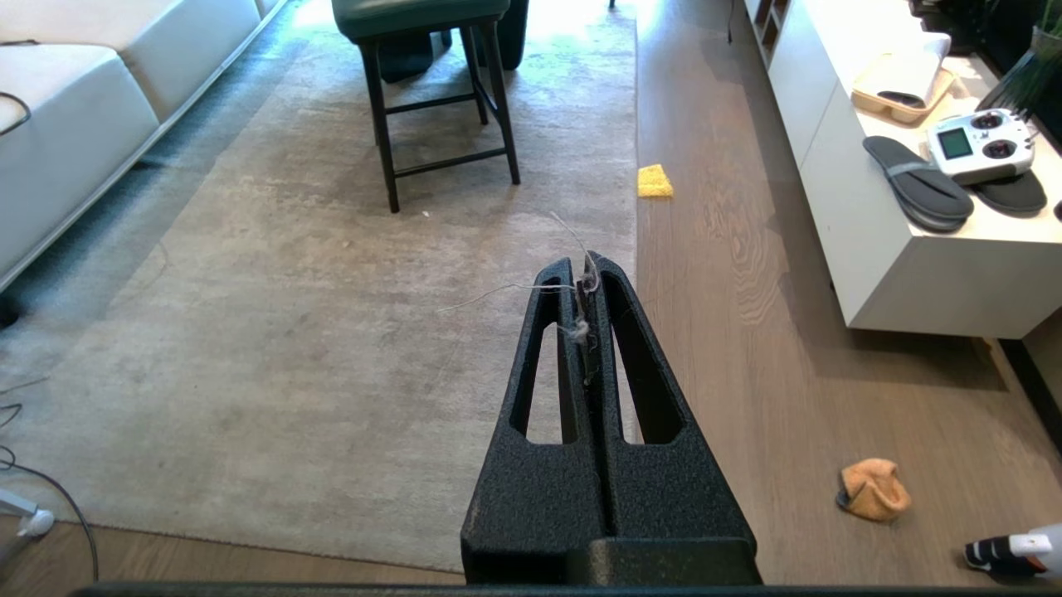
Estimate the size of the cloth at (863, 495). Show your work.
Physical size ≈ 12.9 cm
Edges: (839, 506), (901, 480)
Apparent size = sqrt((901 - 839)^2 + (506 - 480)^2) = 67 px
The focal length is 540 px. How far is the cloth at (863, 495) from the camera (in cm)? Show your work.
Depth = focal length * physical size / apparent size = 540 * 12.9 / 67 = 104.0 cm
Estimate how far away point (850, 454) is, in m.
1.154
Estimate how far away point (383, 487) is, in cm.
114.2
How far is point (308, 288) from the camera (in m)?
1.496
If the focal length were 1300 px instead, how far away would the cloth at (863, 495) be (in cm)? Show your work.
Depth = focal length * physical size / apparent size = 1300 * 12.9 / 67 = 250.3 cm
